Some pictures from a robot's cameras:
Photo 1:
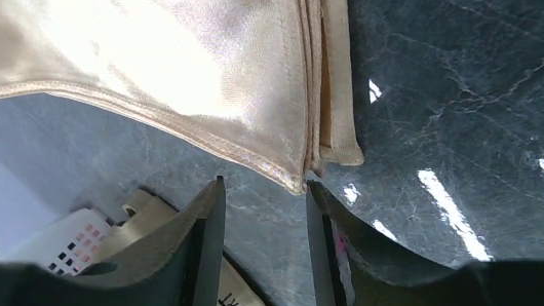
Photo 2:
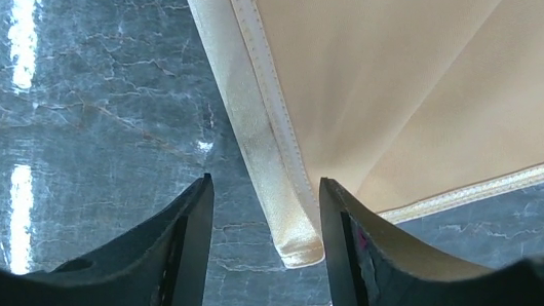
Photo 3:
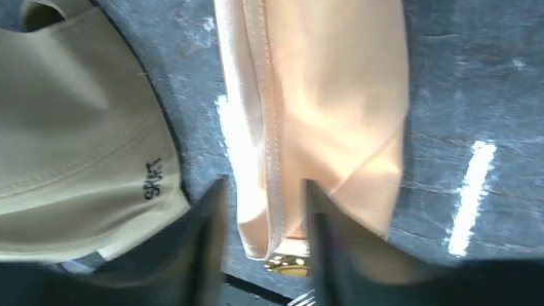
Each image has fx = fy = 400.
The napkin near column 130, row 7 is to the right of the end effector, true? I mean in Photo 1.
No.

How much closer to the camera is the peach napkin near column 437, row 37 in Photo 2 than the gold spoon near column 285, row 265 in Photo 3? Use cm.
12.0 cm.

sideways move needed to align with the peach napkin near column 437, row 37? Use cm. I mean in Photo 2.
Right by 6.5 cm.

